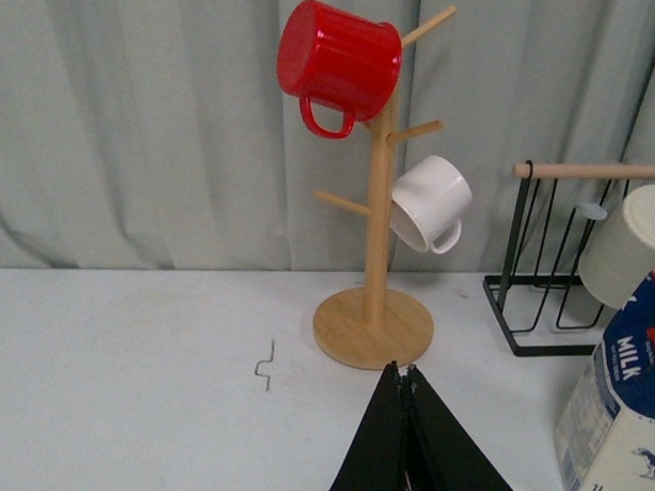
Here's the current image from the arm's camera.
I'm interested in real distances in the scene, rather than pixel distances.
From point x=483, y=23, how far is point x=319, y=156?
=> 0.194 m.
If I'm looking through this camera, how far away is point x=319, y=156?
=> 0.508 m.
Which object lies further away from the lens, point x=483, y=23 or point x=360, y=64?
=> Point x=483, y=23.
Say which is more distant from the camera: point x=450, y=167 or point x=420, y=455.
=> Point x=450, y=167.
What's the z-distance of point x=499, y=107 from the camera?
=> 0.481 m.
What's the z-distance of point x=621, y=16 from the camera?
=> 0.433 m.
